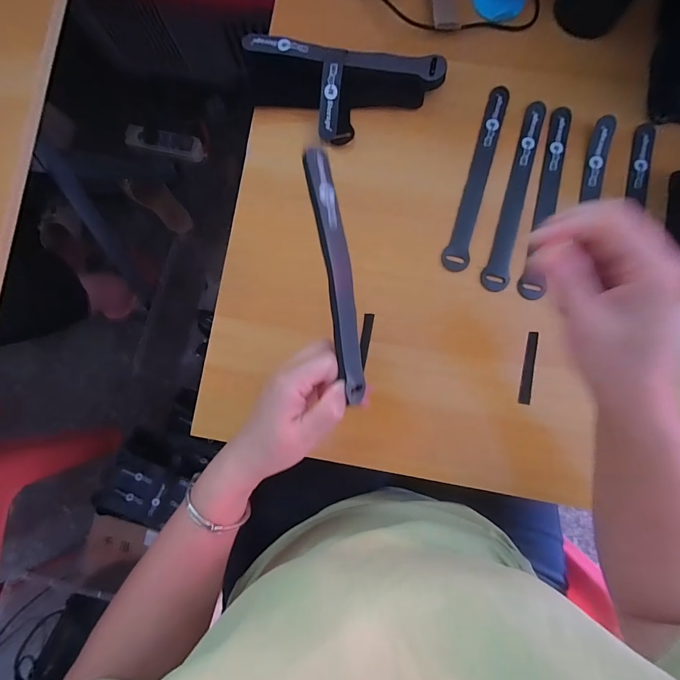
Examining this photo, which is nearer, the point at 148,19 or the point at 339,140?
the point at 339,140

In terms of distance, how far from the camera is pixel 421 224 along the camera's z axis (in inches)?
15.19

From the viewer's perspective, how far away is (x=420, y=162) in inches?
15.46

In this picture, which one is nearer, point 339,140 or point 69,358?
point 339,140

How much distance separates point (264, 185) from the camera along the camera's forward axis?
391 mm

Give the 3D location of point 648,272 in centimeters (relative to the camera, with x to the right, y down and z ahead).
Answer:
(15.8, -3.4, 18.7)

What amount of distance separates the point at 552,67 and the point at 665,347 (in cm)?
39.1

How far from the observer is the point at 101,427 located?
0.880 m

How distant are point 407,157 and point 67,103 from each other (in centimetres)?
96.9

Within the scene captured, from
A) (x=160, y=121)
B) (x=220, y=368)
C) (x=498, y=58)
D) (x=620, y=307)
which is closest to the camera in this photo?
(x=620, y=307)

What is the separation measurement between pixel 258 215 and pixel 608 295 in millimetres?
320

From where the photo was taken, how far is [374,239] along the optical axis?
1.287ft

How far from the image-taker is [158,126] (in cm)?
97.0

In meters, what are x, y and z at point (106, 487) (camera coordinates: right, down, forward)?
(-0.420, 0.265, 0.657)

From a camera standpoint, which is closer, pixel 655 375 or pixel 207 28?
pixel 655 375

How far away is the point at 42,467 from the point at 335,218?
0.767 m

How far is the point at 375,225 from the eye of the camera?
39.4cm

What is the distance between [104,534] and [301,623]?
71.2cm

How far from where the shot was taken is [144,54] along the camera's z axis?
0.868m

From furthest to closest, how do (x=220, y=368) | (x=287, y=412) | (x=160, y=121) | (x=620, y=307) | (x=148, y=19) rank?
(x=160, y=121) > (x=148, y=19) > (x=220, y=368) > (x=287, y=412) > (x=620, y=307)

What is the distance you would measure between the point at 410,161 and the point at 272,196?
0.504 feet

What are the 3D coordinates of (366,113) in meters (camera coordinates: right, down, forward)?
(0.028, -0.248, 0.399)

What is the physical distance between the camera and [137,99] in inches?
36.78
